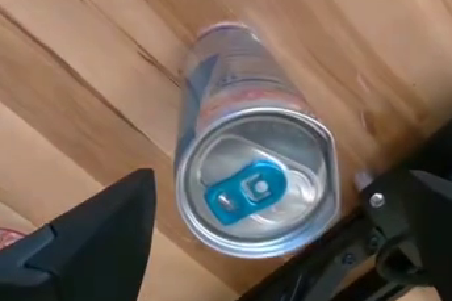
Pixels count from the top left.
How far must the arm move sideways so the gripper is aligned with the slim blue-and-silver can?
0.9 cm to the left
what's the forward distance to the slim blue-and-silver can from the fingertips along the gripper's pointing direction
2.1 cm
